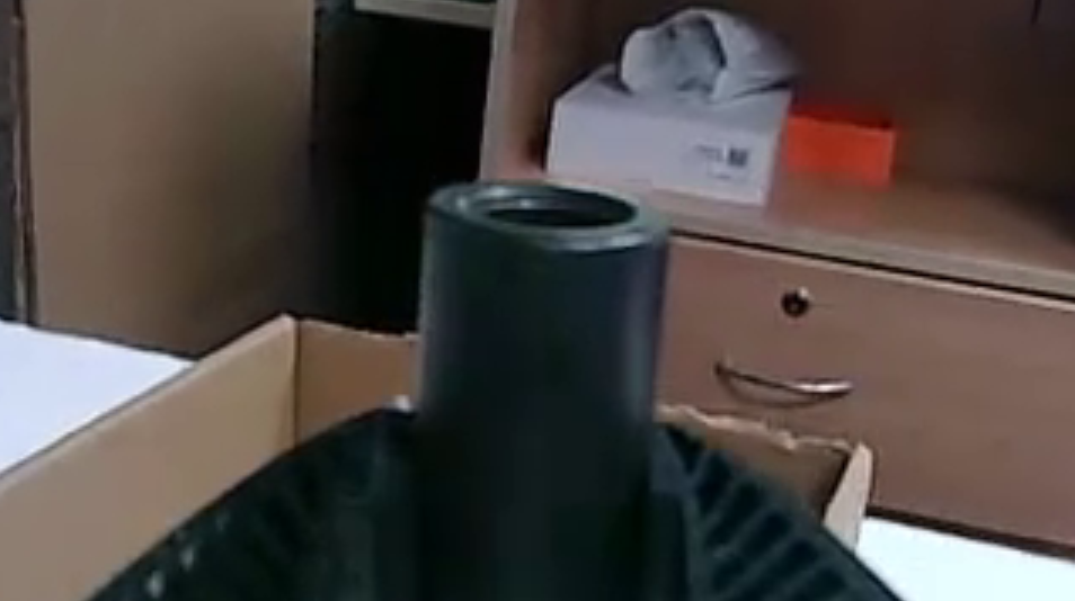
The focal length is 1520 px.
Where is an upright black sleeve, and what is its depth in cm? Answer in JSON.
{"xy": [542, 423], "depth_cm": 11.8}
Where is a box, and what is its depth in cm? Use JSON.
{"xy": [21, 548], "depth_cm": 29.8}
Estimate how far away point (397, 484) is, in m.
0.123
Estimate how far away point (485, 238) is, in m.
0.116
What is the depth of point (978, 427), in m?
1.134
